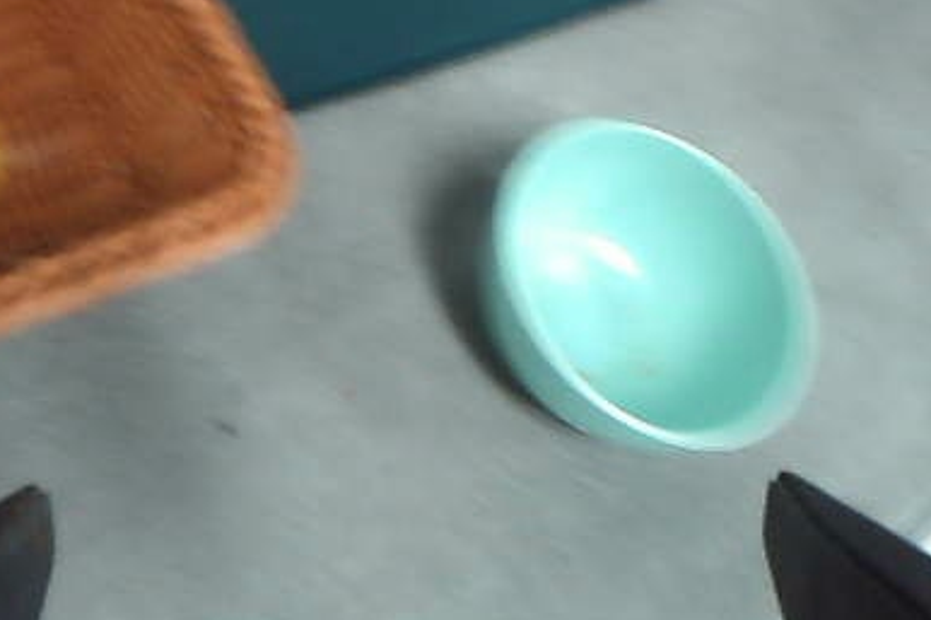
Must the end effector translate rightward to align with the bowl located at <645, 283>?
yes
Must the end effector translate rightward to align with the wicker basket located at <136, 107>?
no
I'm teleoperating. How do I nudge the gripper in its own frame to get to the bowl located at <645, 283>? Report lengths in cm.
right 9.1 cm, down 9.5 cm and forward 29.7 cm
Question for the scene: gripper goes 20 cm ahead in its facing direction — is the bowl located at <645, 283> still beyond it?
yes
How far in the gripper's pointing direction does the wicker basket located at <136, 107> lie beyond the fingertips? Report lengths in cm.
24.9 cm
